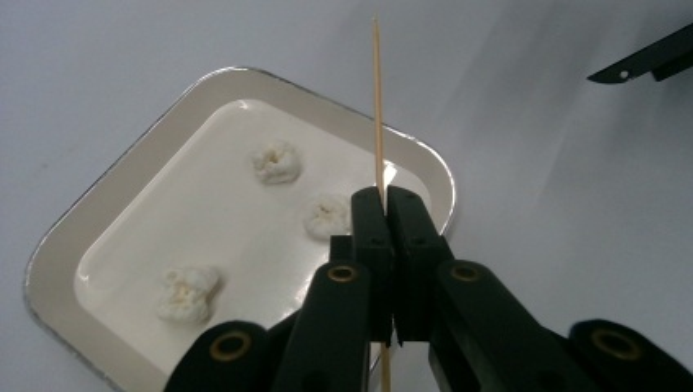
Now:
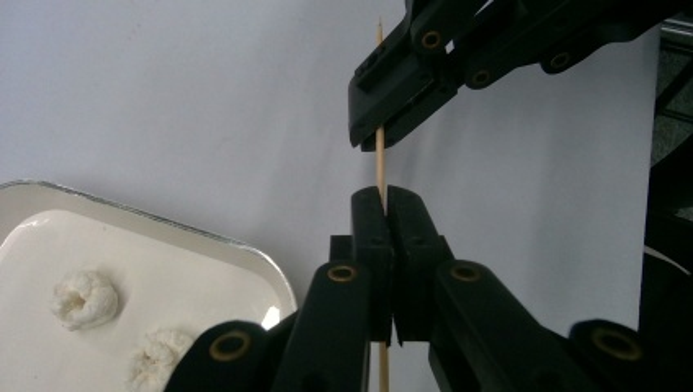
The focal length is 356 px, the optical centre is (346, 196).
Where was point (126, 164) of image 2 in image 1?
[310, 80]
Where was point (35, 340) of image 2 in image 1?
[229, 184]
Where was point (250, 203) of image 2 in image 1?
[407, 123]
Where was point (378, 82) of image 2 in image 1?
moved
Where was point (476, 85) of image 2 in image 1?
moved
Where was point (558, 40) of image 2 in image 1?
moved
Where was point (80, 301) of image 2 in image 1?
[274, 159]
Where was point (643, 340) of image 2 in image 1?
on the gripper
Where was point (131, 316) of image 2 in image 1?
[306, 182]
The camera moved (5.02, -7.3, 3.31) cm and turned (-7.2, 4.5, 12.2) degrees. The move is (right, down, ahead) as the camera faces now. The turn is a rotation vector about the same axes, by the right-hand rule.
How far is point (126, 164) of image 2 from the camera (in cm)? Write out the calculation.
Same point in image 1: (310, 80)
Lens distortion: small
Without the rotation = (310, 80) rotated by (7.2, -4.5, -12.2) degrees = (249, 41)
Shift in x = 249 - 126 = 123 px
Pixels from centre = 249 - 346 = -97 px
Depth = (focal length * move right - pixels from centre * move ahead) / shift = (356 * 5.02 - (-97) * 3.31) / 123 = (1787.12 - (-321.07)) / 123 = 2108.19 / 123 = 17.1 cm
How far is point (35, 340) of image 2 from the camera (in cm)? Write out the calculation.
Same point in image 1: (229, 184)
Lens distortion: small
Without the rotation = (229, 184) rotated by (7.2, -4.5, -12.2) degrees = (191, 167)
Shift in y = 167 - 340 = -173 px
Pixels from centre = 167 - 196 = -29 px
Depth = (focal length * move down - pixels from centre * move ahead) / shift = (356 * (-7.3) - (-29) * 3.31) / (-173) = (-2598.8 - (-95.99)) / (-173) = -2502.81 / (-173) = 14.5 cm
